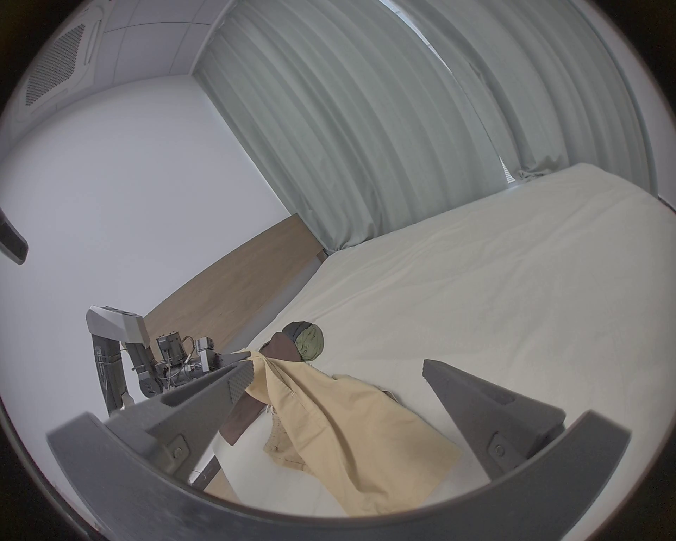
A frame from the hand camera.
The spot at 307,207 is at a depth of 1.47 m.
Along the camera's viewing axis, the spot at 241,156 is 1.31 m out.
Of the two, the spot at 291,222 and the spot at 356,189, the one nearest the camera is the spot at 356,189.
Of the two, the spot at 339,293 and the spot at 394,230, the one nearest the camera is the spot at 339,293.
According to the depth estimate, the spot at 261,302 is 1.08 m from the camera.
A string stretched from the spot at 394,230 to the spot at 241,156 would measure 1.42 m.
